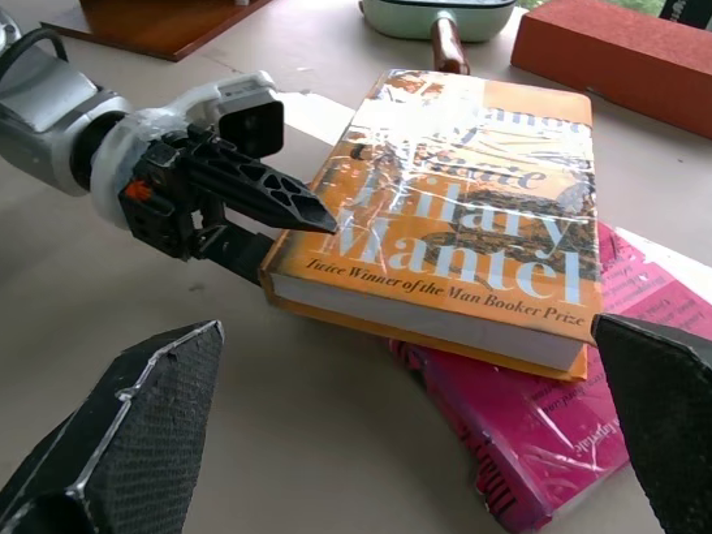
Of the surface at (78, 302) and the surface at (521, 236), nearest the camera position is the surface at (521, 236).
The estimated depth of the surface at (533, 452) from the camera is 20.1 cm.
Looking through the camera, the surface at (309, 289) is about 23.3 cm away.
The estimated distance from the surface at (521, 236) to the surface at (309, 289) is 10.3 cm.
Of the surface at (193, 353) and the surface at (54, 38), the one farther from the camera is the surface at (54, 38).
